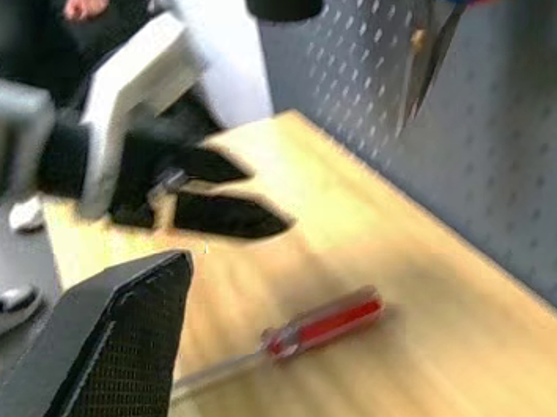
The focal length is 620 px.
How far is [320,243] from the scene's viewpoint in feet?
1.706

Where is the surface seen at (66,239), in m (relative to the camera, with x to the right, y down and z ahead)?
(-0.193, 0.029, 0.594)

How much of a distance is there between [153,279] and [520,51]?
34.8 cm

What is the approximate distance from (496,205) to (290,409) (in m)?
0.224

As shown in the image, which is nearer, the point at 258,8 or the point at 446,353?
the point at 446,353

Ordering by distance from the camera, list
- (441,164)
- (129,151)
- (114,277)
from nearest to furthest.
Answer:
(114,277) → (129,151) → (441,164)

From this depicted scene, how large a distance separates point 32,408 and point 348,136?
625mm

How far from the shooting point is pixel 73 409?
0.214 feet

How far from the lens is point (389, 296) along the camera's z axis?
1.480 ft

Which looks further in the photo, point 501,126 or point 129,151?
point 501,126

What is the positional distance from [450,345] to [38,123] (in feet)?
0.925

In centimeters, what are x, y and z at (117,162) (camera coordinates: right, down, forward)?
(-8.7, -2.5, 35.1)

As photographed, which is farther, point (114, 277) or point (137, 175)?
point (137, 175)

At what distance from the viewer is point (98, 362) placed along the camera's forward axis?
0.230 feet

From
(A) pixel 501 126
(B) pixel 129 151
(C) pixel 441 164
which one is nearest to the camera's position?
(B) pixel 129 151

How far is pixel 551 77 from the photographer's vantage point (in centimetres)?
35.7

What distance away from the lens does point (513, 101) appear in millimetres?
401

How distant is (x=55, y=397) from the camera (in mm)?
65

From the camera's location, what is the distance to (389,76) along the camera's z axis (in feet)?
1.798

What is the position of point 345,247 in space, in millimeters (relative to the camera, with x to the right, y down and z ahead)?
(56, 32, 510)

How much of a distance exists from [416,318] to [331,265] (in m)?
0.091

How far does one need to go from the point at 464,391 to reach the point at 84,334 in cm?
34.1

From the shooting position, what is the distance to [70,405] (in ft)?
0.214
